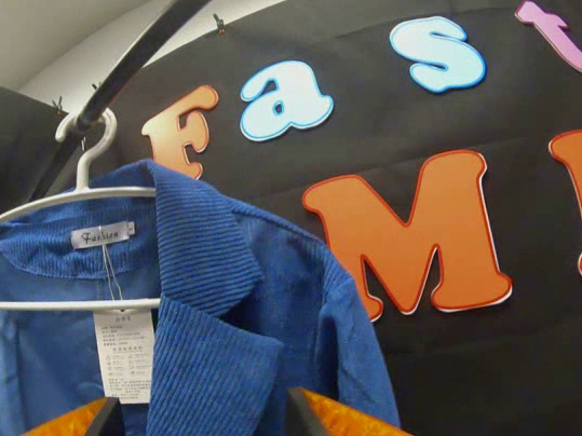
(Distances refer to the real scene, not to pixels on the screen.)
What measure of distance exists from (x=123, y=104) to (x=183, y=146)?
39.3 centimetres

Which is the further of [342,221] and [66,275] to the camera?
[342,221]

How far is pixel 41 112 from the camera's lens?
36.83 inches

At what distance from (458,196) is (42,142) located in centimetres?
119.3

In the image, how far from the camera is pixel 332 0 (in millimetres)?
783

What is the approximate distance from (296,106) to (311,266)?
2.050 ft

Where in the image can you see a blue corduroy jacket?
(203, 339)

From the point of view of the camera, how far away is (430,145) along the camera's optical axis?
0.62 meters

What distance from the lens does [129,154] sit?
0.96 meters

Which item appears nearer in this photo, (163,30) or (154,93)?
(163,30)

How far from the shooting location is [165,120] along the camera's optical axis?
0.92 metres

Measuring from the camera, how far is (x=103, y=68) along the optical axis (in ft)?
4.88

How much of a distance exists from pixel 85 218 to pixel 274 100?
649mm

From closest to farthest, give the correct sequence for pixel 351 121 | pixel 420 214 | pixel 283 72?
pixel 420 214, pixel 351 121, pixel 283 72

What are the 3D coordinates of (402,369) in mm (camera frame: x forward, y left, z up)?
(555, -222, -298)

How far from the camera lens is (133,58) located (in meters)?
0.21

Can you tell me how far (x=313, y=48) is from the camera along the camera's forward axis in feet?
2.54

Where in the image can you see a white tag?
(123, 354)

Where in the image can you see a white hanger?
[39, 204]

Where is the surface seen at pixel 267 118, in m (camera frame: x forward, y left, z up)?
(0.784, 0.045, 0.267)
